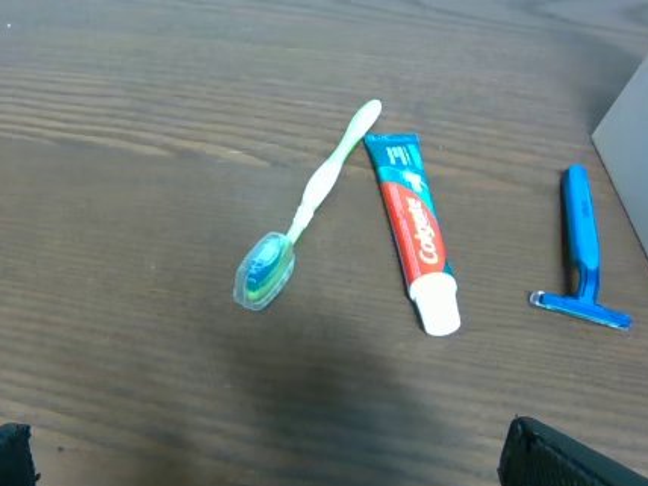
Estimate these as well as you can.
**To reach the toothbrush @ (265, 270), does the blue Gillette razor @ (579, 305) need to go left or right, judging by the image?**
left

**Relative to the tube @ (394, 149), which way is the blue Gillette razor @ (579, 305) in the photo: right or left?**
right

**Can you tell me if the tube @ (394, 149) is narrow enough for a gripper that opens to 0.009 m?**
No

**What vertical direction in the picture is the tube @ (394, 149) from the blue Gillette razor @ (579, 305), up or down?**
up

